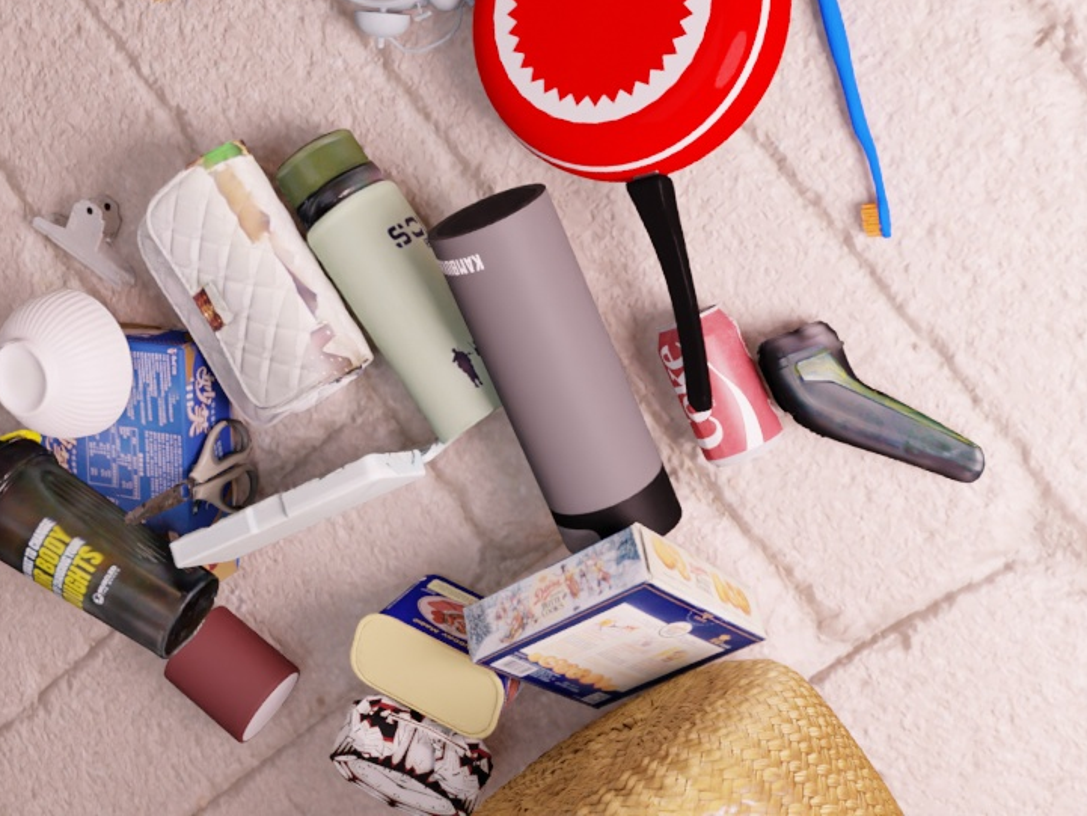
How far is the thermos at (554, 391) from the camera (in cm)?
90.2
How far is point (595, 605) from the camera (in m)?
0.895
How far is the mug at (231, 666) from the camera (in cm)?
112.4
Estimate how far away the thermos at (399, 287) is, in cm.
98.2
